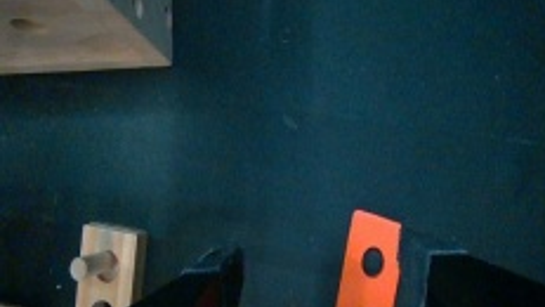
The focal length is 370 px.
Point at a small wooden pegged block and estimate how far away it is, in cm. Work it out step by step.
Pixel: (107, 272)
Endpoints: (79, 286), (140, 286)
Span in pixels = 140 - 79 = 61 px
Actual span ≈ 3.1 cm
Depth = focal length × actual span / span in pixels = 370 × 3.1 / 61 = 18.8 cm
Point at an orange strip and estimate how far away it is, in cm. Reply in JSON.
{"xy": [366, 303], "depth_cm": 19.2}
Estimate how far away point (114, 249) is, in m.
0.189
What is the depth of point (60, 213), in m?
0.205
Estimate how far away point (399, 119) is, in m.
0.190
